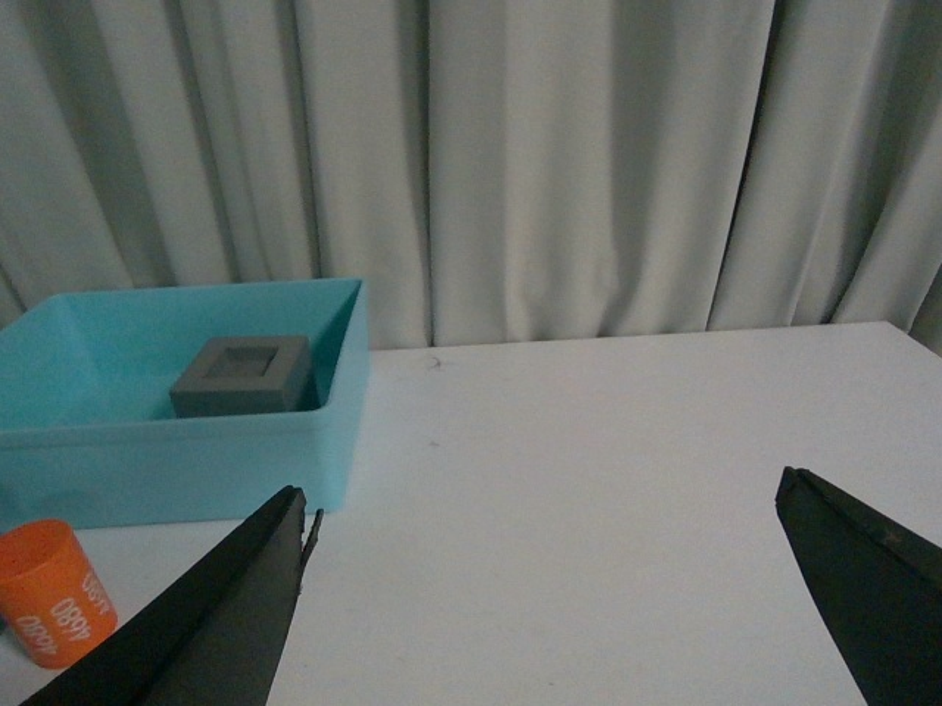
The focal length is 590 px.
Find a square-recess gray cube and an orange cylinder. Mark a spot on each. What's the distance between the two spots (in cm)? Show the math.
Square-recess gray cube: at (246, 374), depth ≈ 48.7 cm
Orange cylinder: at (56, 606), depth ≈ 33.3 cm
Offset in the image plane ≈ 13.9 cm
Depth offset = 48.7 − 33.3 = 15.4 cm
Total distance = √(offset in the image plane² + depth offset²) = √(13.9² + 15.4²) = 20.7 cm
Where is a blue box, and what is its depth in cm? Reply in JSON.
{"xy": [61, 393], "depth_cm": 57.9}
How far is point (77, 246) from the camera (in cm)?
58.5
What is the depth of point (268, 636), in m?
0.085
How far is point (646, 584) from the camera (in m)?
0.399
